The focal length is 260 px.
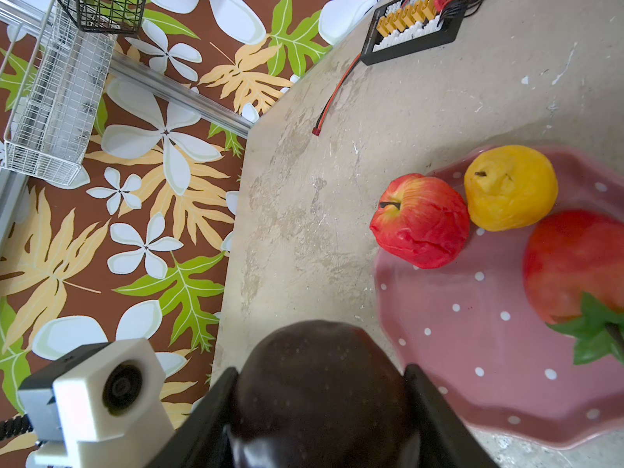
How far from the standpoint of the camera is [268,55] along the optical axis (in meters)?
0.560

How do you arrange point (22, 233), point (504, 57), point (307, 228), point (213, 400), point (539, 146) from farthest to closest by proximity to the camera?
point (22, 233)
point (307, 228)
point (504, 57)
point (539, 146)
point (213, 400)

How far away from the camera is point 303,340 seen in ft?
0.277

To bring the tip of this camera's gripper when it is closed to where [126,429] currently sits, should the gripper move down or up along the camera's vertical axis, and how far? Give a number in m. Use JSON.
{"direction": "down", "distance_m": 0.032}

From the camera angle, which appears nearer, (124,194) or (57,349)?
(57,349)

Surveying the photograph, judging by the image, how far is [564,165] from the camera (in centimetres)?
17.4

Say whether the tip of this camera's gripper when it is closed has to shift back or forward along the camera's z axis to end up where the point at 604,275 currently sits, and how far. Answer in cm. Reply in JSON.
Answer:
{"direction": "forward", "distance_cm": 2.8}

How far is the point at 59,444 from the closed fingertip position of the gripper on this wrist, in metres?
0.121

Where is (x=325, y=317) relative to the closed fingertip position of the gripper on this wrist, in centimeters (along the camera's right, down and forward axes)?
(1.7, 5.5, 26.2)

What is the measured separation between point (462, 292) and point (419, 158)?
142mm

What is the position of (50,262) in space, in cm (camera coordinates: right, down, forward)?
(-50.0, 5.0, 51.1)

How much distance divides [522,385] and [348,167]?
288 millimetres

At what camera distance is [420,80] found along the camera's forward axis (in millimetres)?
308

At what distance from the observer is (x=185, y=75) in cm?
63.6

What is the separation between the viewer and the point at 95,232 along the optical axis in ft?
1.826

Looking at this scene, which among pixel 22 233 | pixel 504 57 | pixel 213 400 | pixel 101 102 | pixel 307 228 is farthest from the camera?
pixel 101 102

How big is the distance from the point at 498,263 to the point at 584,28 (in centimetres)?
17.8

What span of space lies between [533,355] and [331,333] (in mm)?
176

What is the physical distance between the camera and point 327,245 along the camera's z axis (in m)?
0.384

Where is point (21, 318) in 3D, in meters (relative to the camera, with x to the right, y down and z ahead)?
(-0.522, 0.142, 0.481)

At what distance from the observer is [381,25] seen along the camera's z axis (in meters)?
0.346

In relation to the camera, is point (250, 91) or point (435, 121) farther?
point (250, 91)

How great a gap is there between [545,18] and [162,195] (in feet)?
2.327

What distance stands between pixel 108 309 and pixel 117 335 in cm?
5.5

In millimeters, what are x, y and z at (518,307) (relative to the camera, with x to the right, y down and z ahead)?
(149, 49, 187)

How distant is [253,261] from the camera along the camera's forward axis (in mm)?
560

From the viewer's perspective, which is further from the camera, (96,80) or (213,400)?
(96,80)
